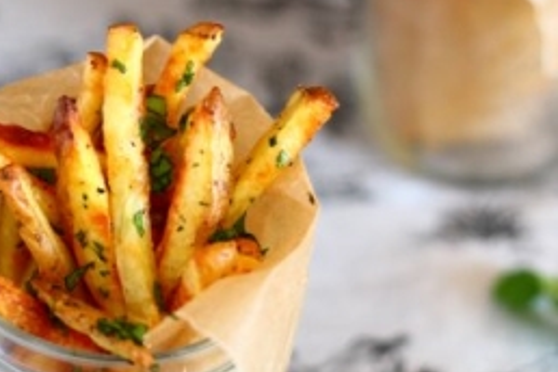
Tell me the distance from the camera to the golden french fry located at (128, 171).
About 56.9 centimeters

Estimate the camera's range to the glass jar with fries located at (120, 334).
About 56.0 centimeters

depth from camera for point (412, 24)
About 75.3 centimeters

Could you check if point (349, 50) is closer to the camera than 100 centimeters? Return a boolean.
True

the depth at point (375, 247)?
About 74.0 centimeters

